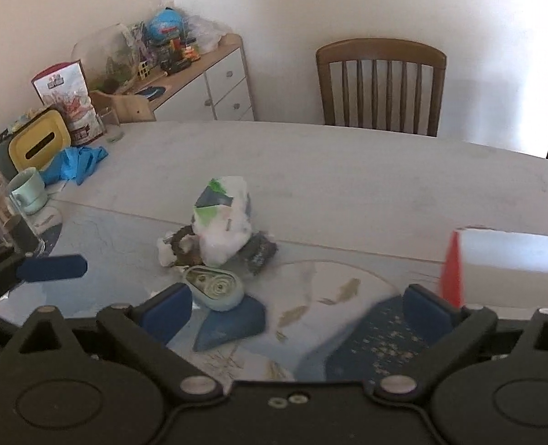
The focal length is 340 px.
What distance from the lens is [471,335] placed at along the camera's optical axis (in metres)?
0.072

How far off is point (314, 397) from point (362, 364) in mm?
283

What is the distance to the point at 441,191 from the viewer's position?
45.6 cm

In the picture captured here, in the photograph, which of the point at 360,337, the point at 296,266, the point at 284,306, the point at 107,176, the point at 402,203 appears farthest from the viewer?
the point at 107,176

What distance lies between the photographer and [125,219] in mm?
534

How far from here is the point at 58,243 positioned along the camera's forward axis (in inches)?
20.38

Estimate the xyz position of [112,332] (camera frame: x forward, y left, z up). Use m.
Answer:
(0.075, 0.041, -0.028)

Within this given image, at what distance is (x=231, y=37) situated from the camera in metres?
1.189

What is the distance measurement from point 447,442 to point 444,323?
0.063 m

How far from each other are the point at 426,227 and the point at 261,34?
1084 mm

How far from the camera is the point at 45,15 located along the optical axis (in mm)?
714

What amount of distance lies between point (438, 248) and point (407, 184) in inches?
5.17

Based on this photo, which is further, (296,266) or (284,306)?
(296,266)

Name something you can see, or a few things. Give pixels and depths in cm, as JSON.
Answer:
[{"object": "blue cloth", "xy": [76, 164], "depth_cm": 65.7}, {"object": "packet", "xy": [222, 221], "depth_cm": 39.9}, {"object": "case", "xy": [215, 289], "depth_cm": 38.3}, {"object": "wooden chair", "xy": [381, 87], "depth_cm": 111.4}, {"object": "blue-patterned mat", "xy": [374, 344], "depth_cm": 31.6}, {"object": "yellow tissue box", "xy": [38, 146], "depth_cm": 66.6}]

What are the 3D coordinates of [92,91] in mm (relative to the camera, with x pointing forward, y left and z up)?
(829, 534, 368)

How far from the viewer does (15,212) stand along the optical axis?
1.475 ft

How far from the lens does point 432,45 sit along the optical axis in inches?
38.54

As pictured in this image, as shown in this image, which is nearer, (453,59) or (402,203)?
(402,203)
